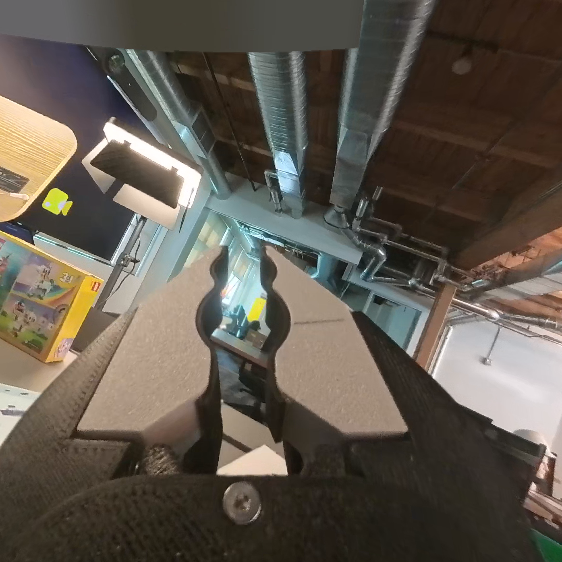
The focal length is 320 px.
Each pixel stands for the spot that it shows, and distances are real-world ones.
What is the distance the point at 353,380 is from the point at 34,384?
448mm

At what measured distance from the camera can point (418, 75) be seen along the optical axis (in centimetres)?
291.9

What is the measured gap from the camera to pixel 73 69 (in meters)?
1.534

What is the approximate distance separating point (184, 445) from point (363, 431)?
0.038 meters

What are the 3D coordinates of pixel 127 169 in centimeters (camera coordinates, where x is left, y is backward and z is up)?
(30.2, -59.6, 21.5)

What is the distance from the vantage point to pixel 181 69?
3.468 m

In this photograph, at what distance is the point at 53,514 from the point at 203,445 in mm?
360

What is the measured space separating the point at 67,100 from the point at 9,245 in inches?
61.81

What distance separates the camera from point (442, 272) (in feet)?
16.181

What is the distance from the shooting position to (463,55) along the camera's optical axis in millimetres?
2483

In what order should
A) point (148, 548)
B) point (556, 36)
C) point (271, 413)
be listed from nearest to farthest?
1. point (148, 548)
2. point (271, 413)
3. point (556, 36)

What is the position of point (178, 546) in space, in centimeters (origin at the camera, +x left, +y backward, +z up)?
(1.5, -4.5, -3.7)

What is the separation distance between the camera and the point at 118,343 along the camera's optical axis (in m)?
0.080

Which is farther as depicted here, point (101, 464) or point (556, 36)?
point (556, 36)

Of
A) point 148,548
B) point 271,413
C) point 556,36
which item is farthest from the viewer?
point 556,36

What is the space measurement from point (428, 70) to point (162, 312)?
11.414 feet

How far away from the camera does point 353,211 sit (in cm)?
492.8

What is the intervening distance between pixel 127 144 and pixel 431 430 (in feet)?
2.299

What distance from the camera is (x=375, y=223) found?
513.0 cm

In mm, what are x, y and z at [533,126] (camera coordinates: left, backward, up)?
(-2074, -2974, 1293)

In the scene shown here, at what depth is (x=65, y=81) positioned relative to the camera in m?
1.518

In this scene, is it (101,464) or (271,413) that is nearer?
(101,464)
